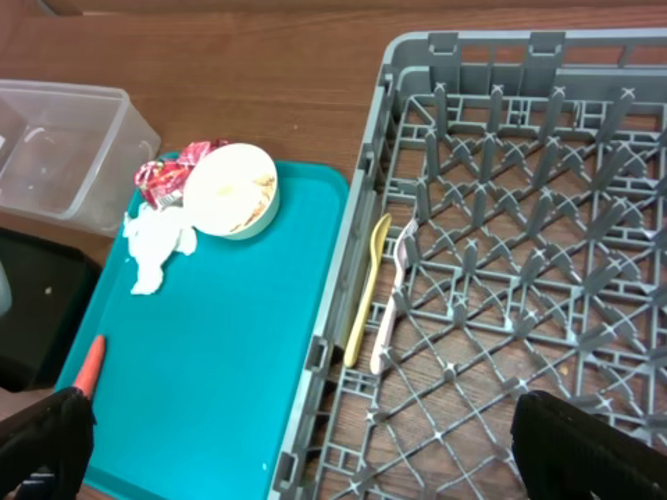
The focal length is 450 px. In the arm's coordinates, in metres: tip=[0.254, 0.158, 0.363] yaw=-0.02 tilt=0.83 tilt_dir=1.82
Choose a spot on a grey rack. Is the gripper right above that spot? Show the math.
Grey rack: pixel (535, 278)
Where the gripper would land: (411, 418)
Error right in the image ≈ 0.125 m
Error up in the image ≈ 0.124 m
Image right, in the arm's axes = (cos(yaw), sin(yaw)) = (cos(-0.02), sin(-0.02)) = (1.000, -0.020)
Image up, in the arm's axes = (-sin(yaw), cos(yaw)) = (0.020, 1.000)
Move = error right · image right + error up · image up = 0.125 · (1.000, -0.020) + 0.124 · (0.020, 1.000) = (0.127, 0.121) m
Goal = tip + move = (0.254, 0.158) + (0.127, 0.121) = (0.381, 0.279) m
Distance to move = √(0.127² + 0.121²) = 0.175 m
Lined up (within 0.02 m)? 0.175 ≥ 0.02, so no
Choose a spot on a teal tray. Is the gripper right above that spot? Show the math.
Teal tray: pixel (209, 339)
Where the gripper would land: (411, 418)
Error right in the image ≈ -0.221 m
Error up in the image ≈ 0.083 m
Image right, in the arm's axes = (cos(yaw), sin(yaw)) = (cos(-0.02), sin(-0.02)) = (1.000, -0.020)
Image up, in the arm's axes = (-sin(yaw), cos(yaw)) = (0.020, 1.000)
Move = error right · image right + error up · image up = -0.221 · (1.000, -0.020) + 0.083 · (0.020, 1.000) = (-0.219, 0.087) m
Goal = tip + move = (0.254, 0.158) + (-0.219, 0.087) = (0.035, 0.245) m
Distance to move = √((-0.219)² + 0.087²) = 0.236 m
Lined up (within 0.02 m)? 0.236 ≥ 0.02, so no
